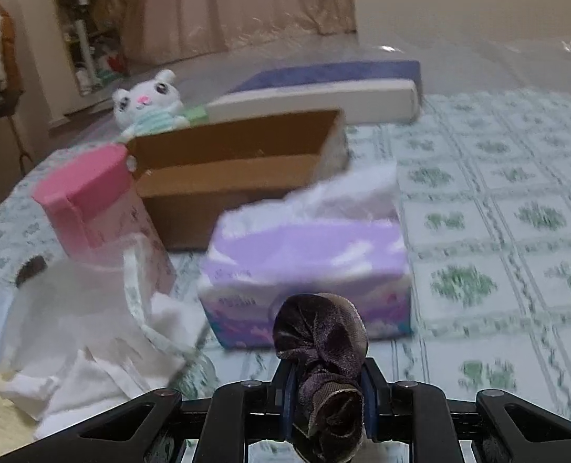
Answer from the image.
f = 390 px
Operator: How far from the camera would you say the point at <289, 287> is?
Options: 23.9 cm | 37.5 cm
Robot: 23.9 cm
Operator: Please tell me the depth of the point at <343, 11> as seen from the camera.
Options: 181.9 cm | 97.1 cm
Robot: 181.9 cm
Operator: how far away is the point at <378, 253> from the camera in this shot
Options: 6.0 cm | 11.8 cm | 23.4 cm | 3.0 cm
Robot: 23.4 cm
